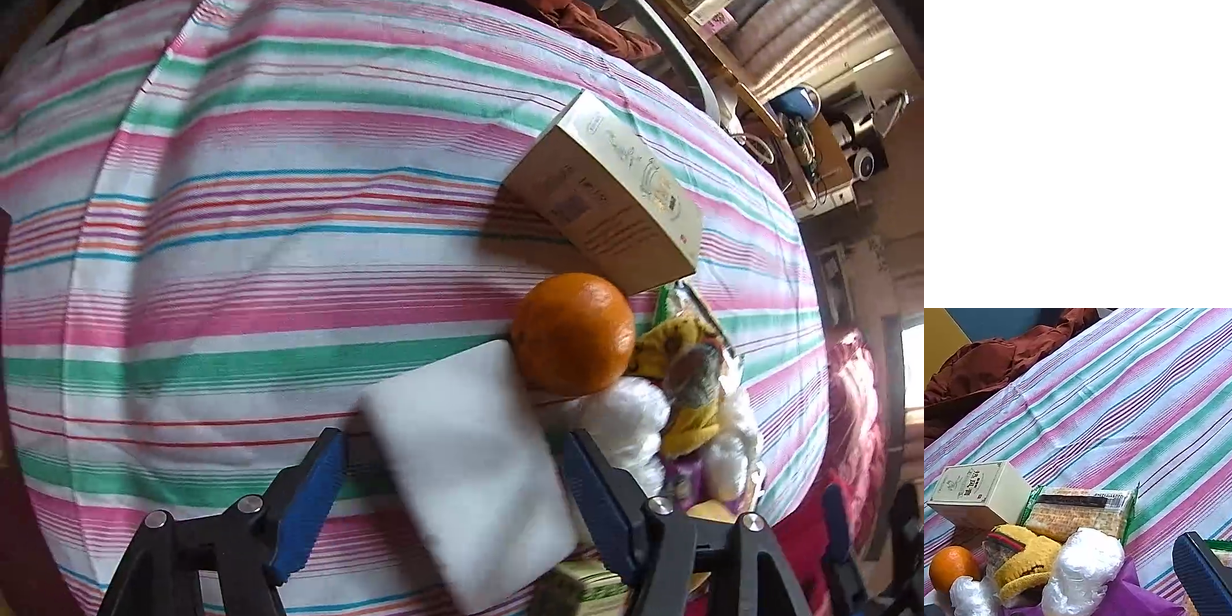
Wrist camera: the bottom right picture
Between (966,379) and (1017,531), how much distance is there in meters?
0.43

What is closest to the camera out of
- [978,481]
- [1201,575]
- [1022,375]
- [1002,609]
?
[1201,575]

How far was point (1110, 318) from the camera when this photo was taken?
468 millimetres

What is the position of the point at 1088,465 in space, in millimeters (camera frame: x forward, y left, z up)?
(304, -10, -3)

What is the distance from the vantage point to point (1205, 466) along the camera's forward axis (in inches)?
9.50

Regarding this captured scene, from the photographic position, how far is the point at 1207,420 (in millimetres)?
267

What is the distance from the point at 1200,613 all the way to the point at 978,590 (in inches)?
7.41

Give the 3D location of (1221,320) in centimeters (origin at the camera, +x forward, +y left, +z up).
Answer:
(33.8, -19.2, 17.9)

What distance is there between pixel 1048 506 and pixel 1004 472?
0.05 metres

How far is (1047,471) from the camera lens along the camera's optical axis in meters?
0.33

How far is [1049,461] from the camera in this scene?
1.091 feet

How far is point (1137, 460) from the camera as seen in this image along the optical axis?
28.0 centimetres

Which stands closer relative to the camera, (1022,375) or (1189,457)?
(1189,457)

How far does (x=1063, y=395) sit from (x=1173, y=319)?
19.2 cm

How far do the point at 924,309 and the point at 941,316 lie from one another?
6.2 centimetres

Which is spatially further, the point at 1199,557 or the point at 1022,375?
the point at 1022,375

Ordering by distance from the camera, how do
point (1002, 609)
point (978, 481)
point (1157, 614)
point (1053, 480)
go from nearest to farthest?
1. point (1157, 614)
2. point (1002, 609)
3. point (978, 481)
4. point (1053, 480)

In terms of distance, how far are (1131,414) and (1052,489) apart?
0.383 ft

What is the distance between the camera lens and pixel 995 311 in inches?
33.79

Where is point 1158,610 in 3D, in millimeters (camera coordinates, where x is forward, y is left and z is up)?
(165, -50, -89)

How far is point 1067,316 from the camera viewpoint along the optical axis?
1.944 feet

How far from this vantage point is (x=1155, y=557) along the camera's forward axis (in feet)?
0.71

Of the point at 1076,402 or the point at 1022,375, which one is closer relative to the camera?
the point at 1076,402
